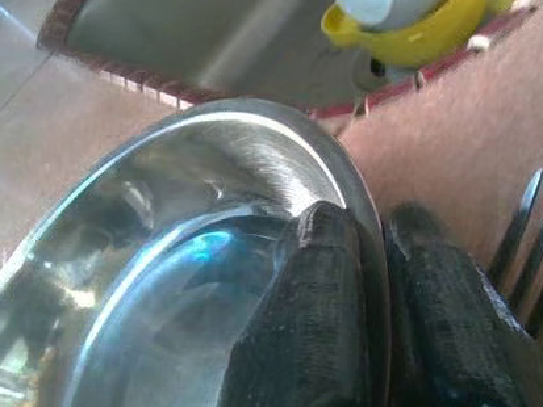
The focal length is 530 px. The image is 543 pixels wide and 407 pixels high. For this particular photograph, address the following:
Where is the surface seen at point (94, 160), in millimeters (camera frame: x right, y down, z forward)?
(-83, -20, 261)

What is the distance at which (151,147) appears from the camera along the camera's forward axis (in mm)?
163

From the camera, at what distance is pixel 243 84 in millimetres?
515

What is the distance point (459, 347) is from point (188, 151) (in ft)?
0.381

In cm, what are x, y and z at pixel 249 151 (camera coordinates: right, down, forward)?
(-0.6, -1.4, 15.0)

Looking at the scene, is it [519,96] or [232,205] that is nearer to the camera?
[519,96]

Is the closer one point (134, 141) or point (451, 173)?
point (451, 173)

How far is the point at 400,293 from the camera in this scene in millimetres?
75

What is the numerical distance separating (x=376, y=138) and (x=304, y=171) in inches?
1.35

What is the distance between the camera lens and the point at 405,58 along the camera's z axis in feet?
1.236

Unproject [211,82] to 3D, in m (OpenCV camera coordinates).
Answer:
(-0.057, -0.117, 0.517)

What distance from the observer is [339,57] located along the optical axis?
1.532 ft

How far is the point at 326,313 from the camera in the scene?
0.065 metres

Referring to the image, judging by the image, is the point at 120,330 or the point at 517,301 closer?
the point at 517,301

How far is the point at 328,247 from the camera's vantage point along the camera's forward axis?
0.258ft

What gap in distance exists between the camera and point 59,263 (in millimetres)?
184

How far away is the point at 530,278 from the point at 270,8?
0.496m

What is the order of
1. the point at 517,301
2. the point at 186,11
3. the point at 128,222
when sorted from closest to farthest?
the point at 517,301, the point at 128,222, the point at 186,11

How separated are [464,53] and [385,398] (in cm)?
12.2

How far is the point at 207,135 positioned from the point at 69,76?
23.5cm

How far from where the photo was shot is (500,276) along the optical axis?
0.111m

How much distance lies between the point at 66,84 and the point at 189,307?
8.94 inches

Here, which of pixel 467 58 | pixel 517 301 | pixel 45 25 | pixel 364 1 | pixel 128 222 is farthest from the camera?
pixel 45 25
